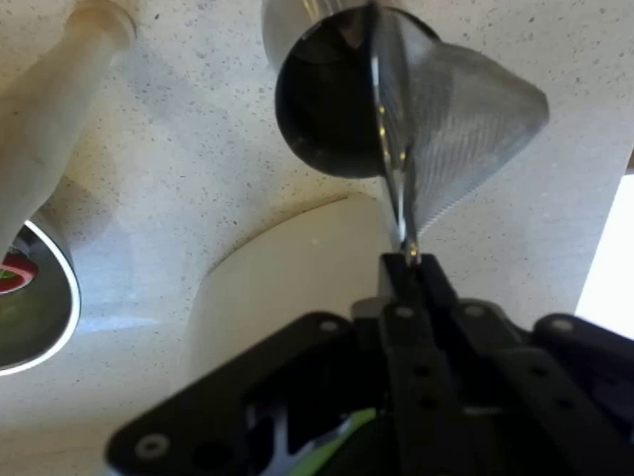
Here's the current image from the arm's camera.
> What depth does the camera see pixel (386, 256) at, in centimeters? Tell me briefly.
The camera sees pixel (386, 256) at a depth of 16.6 cm.
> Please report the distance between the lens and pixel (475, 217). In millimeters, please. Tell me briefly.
Pixel (475, 217) appears at a camera distance of 491 mm.
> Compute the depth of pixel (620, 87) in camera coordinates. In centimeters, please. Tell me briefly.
From the lens, pixel (620, 87) is about 42.7 cm away.
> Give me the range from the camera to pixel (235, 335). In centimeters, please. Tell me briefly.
Along the camera's viewing axis, pixel (235, 335) is 35.1 cm out.
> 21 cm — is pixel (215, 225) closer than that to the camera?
No.
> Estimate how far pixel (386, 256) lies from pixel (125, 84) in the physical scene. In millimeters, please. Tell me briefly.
Pixel (125, 84) and pixel (386, 256) are 288 mm apart.
